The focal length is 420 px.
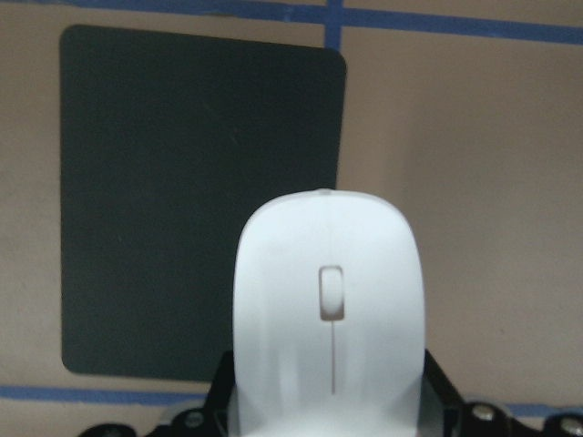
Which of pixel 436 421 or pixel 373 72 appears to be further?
pixel 373 72

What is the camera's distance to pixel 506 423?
0.342 ft

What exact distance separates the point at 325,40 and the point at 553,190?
0.166m

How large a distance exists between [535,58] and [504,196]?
82 mm

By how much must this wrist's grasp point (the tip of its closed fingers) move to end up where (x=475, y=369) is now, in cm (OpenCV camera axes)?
(10.8, 4.1, 11.8)

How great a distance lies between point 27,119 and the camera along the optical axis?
9.58 inches

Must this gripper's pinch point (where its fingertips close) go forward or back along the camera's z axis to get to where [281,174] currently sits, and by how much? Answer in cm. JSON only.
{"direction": "forward", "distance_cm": 9.1}

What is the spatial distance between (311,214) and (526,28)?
0.656 ft

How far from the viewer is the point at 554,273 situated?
269mm

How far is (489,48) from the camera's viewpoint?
246 millimetres

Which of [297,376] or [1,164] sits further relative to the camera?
[1,164]

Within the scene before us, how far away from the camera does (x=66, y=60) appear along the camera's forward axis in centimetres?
23.9

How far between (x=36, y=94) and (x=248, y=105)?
12.1cm

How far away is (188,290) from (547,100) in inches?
9.63

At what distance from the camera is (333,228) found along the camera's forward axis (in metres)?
0.139

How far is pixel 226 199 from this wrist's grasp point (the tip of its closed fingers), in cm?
12.5

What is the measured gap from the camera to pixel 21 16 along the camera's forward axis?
234mm

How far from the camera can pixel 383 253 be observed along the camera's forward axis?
139 millimetres

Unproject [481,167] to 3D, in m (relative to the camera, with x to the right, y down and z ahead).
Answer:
(0.114, -0.031, 0.257)

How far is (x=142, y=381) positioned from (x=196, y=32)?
21.7 cm

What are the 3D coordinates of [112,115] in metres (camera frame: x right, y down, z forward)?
(-0.104, -0.060, 0.244)

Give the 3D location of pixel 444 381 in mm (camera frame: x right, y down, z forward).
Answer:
(45, 49, 128)

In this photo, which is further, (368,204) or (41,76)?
(41,76)

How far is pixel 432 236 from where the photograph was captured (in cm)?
26.3

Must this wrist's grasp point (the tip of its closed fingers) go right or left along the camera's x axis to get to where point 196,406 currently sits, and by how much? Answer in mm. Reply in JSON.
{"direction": "left", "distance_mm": 38}
